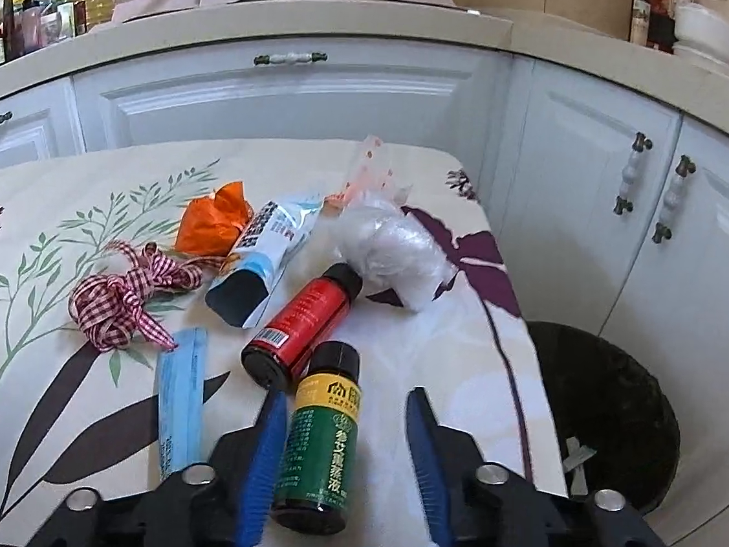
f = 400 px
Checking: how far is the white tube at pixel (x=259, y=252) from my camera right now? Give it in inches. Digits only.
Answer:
6.8
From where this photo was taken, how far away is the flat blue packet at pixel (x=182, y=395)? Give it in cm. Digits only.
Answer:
13.6
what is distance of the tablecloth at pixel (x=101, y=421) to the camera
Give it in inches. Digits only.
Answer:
5.4
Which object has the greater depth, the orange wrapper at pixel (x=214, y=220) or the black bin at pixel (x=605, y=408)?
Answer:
black bin
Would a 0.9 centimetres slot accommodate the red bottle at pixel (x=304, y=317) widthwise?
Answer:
No
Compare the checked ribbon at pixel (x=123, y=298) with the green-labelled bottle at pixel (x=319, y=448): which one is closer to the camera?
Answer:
green-labelled bottle
